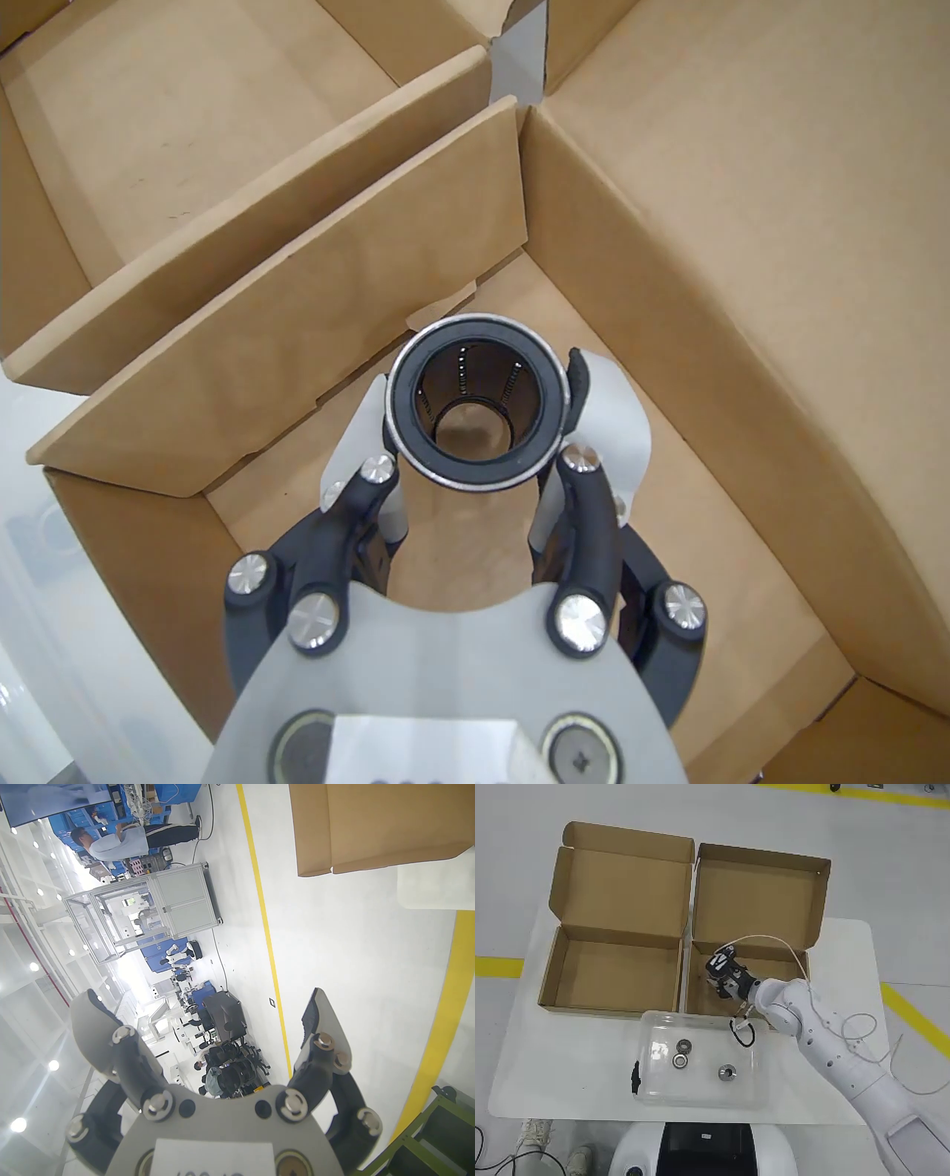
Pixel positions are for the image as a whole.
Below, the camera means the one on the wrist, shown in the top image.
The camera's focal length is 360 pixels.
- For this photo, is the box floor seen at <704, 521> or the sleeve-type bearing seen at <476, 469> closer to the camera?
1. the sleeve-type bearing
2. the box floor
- 1
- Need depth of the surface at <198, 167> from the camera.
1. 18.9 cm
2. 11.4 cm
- 1
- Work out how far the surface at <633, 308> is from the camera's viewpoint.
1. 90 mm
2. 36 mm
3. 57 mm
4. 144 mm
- 4
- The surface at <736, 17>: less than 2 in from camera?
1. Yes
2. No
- 2
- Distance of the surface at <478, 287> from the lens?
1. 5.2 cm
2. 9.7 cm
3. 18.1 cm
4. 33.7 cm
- 3
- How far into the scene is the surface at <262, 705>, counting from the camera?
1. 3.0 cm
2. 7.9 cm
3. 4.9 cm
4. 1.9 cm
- 3
